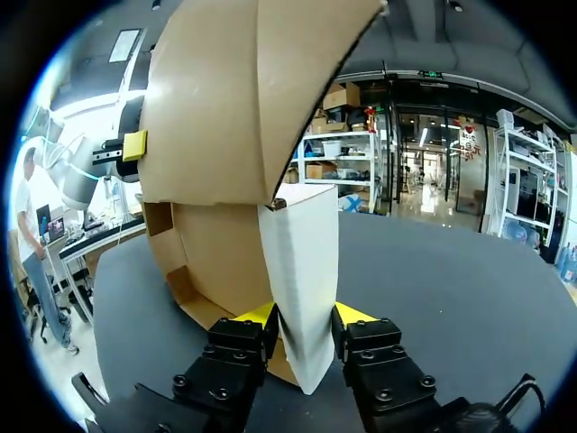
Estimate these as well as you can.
**What's nearer the camera in this picture, the spot at pixel (202, 362) or the spot at pixel (383, 126)?
[A] the spot at pixel (383, 126) [B] the spot at pixel (202, 362)**
B

**How far away does the spot at pixel (440, 184) sit from the point where this was shot?
[A] 4.05m [B] 1.87m**
A

**Along the viewing direction, how far away is the spot at pixel (330, 155)?
[A] 0.36m [B] 1.37m [C] 0.70m [D] 2.67m**
D

**Is the spot at pixel (393, 195) more remote from the camera than the spot at pixel (141, 224)?
[A] No [B] Yes**
B

**From where this photo was taken, how far away is the spot at pixel (381, 353)?
[A] 0.11m [B] 0.06m [C] 0.03m [D] 0.02m**
B

**Say how far the spot at pixel (141, 224) is from the spot at pixel (393, 195).
[A] 3.24m [B] 4.99m [C] 2.10m [D] 7.69m**
A

**What is the true 3D distance from the spot at pixel (202, 362) to the spot at pixel (381, 353)?
[A] 0.07m [B] 0.03m [C] 0.15m**
A

